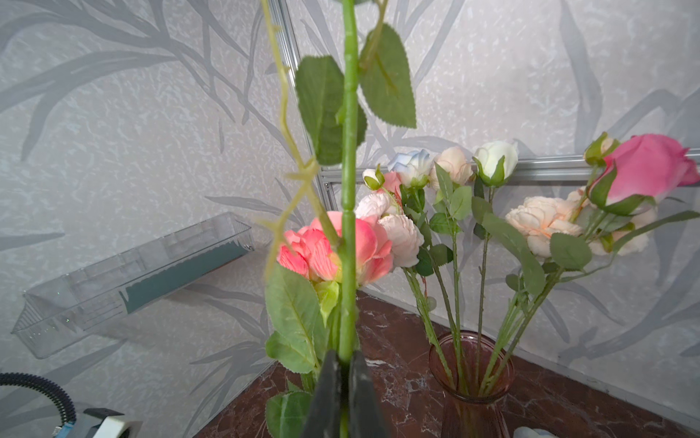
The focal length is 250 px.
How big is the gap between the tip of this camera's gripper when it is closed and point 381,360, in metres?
0.58

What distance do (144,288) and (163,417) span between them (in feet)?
1.05

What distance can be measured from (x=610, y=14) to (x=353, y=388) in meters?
0.50

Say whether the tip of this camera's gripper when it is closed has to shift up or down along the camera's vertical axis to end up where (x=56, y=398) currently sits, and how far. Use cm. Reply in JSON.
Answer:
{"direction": "down", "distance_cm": 11.6}

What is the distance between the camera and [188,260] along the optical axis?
54.2 cm

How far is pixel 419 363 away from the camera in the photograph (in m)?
0.57

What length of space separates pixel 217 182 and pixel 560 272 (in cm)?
64.4

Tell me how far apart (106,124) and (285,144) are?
37.8cm

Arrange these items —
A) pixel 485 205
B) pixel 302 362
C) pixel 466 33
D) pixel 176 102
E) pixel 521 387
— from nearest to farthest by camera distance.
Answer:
pixel 302 362 → pixel 485 205 → pixel 466 33 → pixel 521 387 → pixel 176 102

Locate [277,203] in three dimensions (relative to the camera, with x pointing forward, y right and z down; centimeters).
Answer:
(71.6, -18.4, -4.7)

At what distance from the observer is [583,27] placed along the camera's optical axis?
32.6 centimetres

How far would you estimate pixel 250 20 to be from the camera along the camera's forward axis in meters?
0.61

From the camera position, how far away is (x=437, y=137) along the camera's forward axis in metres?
0.51

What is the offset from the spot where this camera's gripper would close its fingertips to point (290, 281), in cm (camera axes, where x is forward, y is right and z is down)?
(10.0, -3.9, -0.6)

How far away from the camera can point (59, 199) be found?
431 mm

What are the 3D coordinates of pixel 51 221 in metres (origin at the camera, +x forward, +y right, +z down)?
(0.427, -0.503, 0.000)

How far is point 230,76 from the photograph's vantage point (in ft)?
1.96

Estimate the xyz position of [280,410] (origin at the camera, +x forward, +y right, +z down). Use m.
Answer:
(0.191, -0.046, 0.138)

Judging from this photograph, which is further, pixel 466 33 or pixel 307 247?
pixel 466 33

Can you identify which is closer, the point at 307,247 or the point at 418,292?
the point at 307,247

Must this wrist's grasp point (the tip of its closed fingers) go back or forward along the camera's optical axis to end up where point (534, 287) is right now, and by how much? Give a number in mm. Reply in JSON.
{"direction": "forward", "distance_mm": 151}

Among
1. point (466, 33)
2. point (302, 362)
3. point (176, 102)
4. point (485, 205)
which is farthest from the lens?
point (176, 102)

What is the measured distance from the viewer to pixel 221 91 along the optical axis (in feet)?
1.93

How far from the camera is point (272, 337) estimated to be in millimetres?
200

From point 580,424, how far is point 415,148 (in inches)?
21.40

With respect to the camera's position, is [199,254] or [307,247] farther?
[199,254]

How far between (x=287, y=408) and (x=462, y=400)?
21.8 cm
